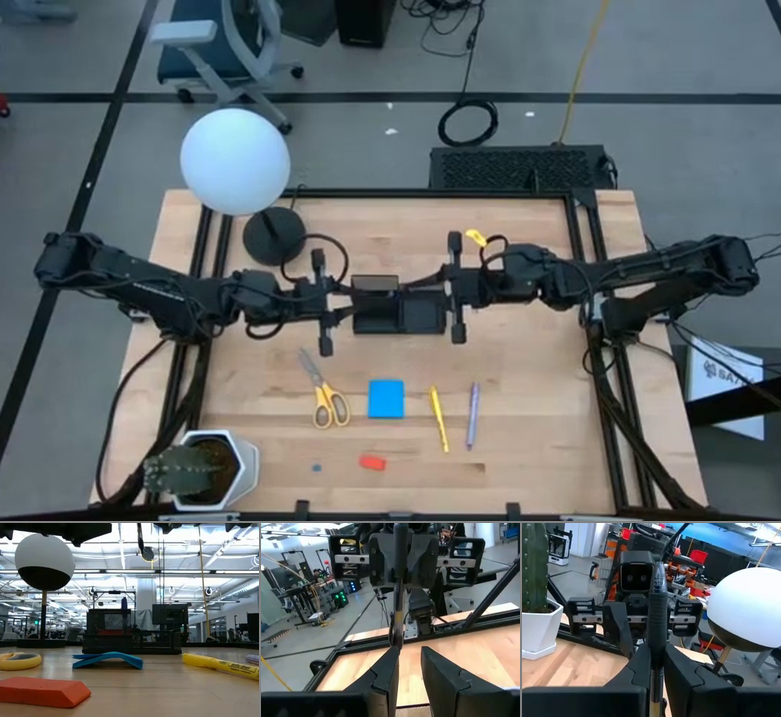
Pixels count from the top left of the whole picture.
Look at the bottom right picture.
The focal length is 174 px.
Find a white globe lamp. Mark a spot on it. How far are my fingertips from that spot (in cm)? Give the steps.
Where the fingertips would meet: pixel (655, 650), depth ≈ 10.9 cm
White globe lamp: pixel (756, 608), depth ≈ 34.8 cm
Forward = object depth - fingertip depth = 34.8 - 10.9 = 23.9 cm
Right of the fingertips ≈ 22.9 cm
Down from the fingertips ≈ -4.3 cm
Total distance = √(forward² + right² + down²) = √(23.9² + 22.9² + (-4.3)²) = 33.4 cm
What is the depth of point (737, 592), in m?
0.370
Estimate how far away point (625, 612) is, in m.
0.214
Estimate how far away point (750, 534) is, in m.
4.176
